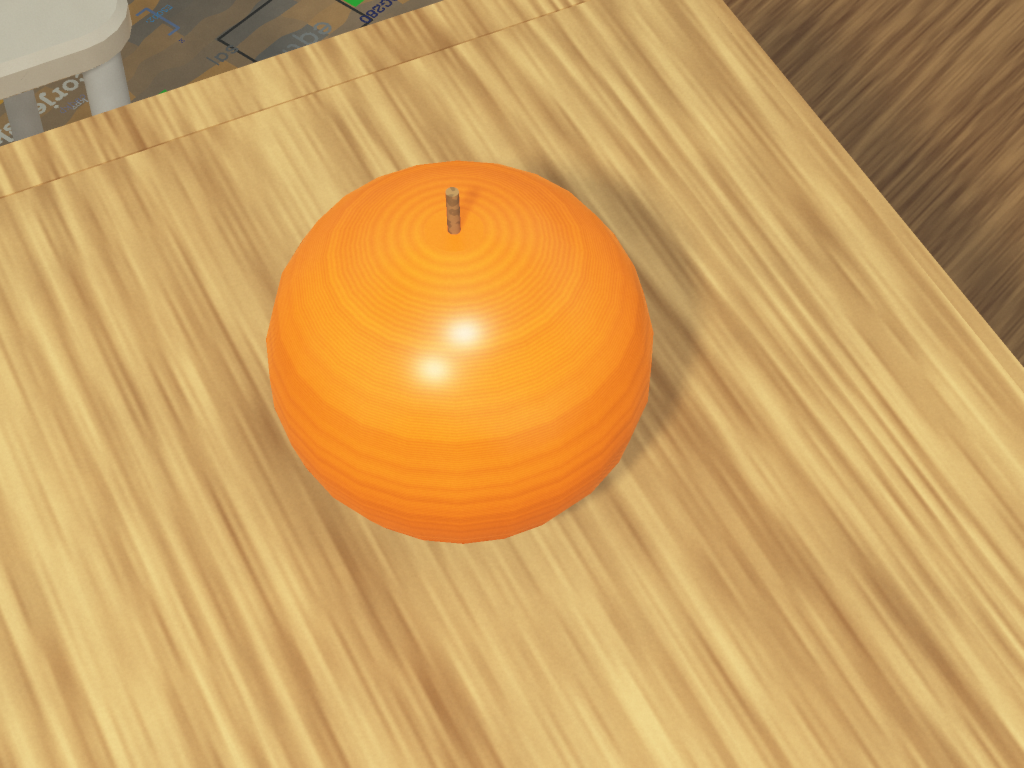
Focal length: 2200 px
What distance separates the surface at (1018, 673) from the camera? Don't use digits.
Forty-three centimetres.
What's the distance to the surface at (820, 746) from the camera position? Don't use digits.
Forty-two centimetres.
Depth reading at the surface at (756, 733)? Don't use digits.
Forty-two centimetres.
Say how far the surface at (661, 80) is from the surface at (1018, 673). Don't use digits.
Eighteen centimetres.
